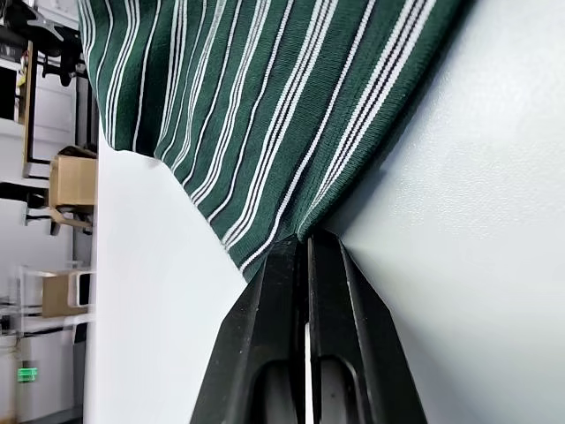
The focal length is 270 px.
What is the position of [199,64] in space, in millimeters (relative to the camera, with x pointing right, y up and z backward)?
(-51, 91, -151)

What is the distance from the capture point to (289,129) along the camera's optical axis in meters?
0.100

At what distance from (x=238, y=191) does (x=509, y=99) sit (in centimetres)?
9.5

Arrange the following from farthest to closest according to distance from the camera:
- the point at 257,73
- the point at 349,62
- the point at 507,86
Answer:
the point at 257,73 → the point at 349,62 → the point at 507,86

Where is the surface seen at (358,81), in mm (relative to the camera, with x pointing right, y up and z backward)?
(20, 43, -79)

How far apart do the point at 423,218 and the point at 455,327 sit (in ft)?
0.095

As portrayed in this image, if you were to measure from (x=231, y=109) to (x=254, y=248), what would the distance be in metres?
0.068

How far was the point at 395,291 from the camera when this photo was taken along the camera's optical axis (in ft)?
0.256

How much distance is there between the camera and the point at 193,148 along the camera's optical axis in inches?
5.97

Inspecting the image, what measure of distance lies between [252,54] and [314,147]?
0.180 ft

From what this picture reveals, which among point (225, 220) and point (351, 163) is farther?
point (225, 220)

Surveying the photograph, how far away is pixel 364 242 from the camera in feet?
0.274

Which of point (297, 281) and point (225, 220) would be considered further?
point (225, 220)

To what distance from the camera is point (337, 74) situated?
0.085m

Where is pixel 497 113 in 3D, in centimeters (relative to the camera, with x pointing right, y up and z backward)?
(4.8, 2.6, -6.2)

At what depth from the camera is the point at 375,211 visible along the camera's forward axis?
80 mm

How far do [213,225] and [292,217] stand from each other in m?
0.052

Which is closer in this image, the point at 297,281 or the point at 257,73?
the point at 297,281

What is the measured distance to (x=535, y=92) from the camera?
0.189 feet

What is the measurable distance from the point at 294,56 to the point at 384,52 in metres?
0.036

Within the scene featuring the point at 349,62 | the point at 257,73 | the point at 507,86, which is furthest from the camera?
the point at 257,73

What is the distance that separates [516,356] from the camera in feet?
0.200

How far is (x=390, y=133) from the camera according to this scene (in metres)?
0.073
